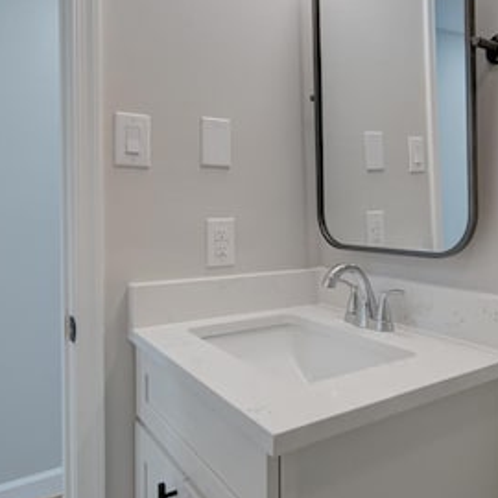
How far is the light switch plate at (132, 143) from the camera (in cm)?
104.8
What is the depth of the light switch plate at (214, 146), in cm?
116.3
